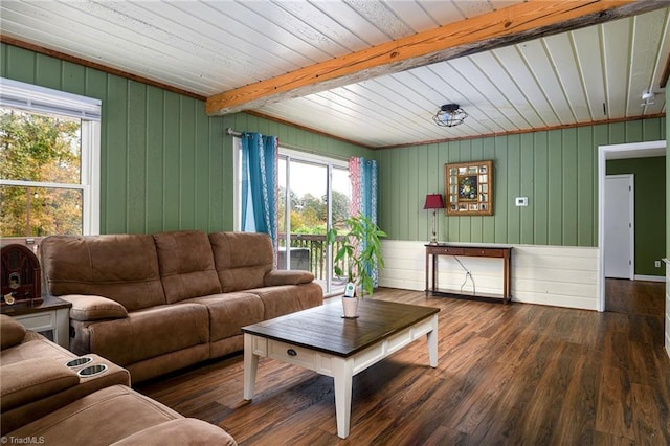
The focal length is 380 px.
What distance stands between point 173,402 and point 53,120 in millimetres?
2401

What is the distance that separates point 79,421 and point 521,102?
4.53m

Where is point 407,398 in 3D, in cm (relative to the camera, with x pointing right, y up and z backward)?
(48, -115, -251)

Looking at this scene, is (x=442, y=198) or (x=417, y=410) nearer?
(x=417, y=410)

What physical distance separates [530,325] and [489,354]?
1.28m

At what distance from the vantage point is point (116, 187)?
3.35 meters

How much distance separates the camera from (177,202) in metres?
3.82

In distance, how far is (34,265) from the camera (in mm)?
2502

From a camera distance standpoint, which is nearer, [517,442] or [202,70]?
[517,442]

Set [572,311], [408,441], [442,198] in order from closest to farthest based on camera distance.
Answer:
[408,441] < [572,311] < [442,198]

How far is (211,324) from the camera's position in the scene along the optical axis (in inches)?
120

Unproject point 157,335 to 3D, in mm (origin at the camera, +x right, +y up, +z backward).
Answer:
(-1244, -789, -2693)

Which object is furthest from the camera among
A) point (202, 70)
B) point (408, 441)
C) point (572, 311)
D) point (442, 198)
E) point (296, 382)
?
point (442, 198)

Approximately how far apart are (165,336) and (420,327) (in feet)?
6.11

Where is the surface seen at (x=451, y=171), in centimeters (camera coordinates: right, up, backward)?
(185, 82, -609)

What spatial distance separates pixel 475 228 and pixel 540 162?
1298 millimetres

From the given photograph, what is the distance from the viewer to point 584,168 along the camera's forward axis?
5.13m

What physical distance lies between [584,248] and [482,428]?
12.9ft

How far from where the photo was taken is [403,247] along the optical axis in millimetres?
6609

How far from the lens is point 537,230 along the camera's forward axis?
5.47 meters

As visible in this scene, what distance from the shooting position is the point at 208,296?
11.3 ft

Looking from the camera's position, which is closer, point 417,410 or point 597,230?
point 417,410

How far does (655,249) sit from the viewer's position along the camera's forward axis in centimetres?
722
